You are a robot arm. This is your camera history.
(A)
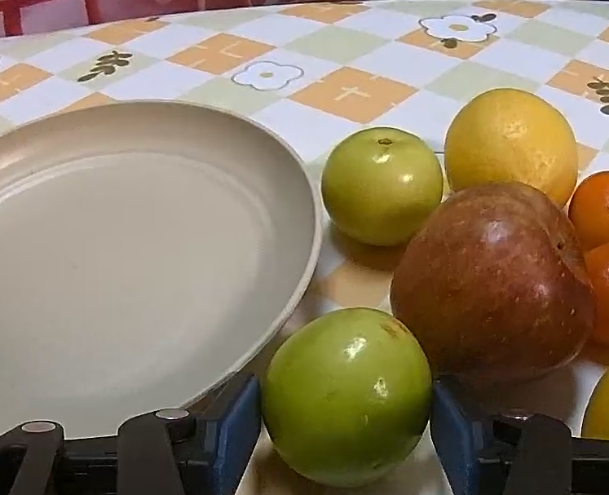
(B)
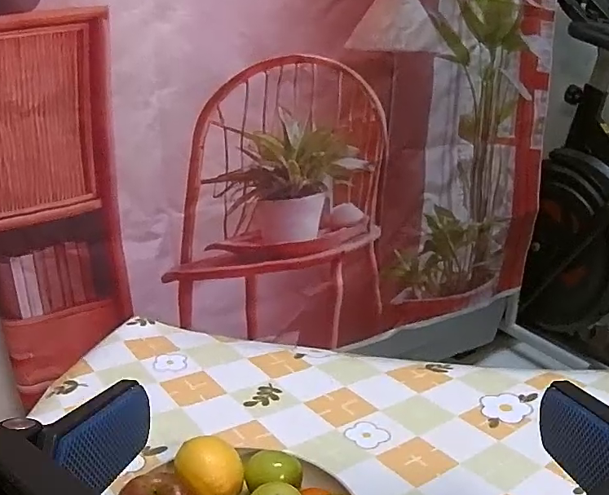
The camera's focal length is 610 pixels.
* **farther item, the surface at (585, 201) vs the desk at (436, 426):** the surface at (585, 201)
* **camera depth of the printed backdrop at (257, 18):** 37.0 inches
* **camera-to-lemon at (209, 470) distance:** 17.6 inches
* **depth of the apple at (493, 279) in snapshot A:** 6.2 inches
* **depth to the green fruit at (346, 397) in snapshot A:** 5.4 inches
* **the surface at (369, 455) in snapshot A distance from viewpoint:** 5.5 inches
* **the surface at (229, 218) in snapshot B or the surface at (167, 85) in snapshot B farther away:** the surface at (229, 218) in snapshot B
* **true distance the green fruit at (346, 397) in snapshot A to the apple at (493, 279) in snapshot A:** 2.1 inches
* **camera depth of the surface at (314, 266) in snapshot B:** 45.8 inches
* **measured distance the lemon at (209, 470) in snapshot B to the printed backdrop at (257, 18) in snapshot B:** 28.8 inches
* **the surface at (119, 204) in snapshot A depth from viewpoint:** 10.4 inches
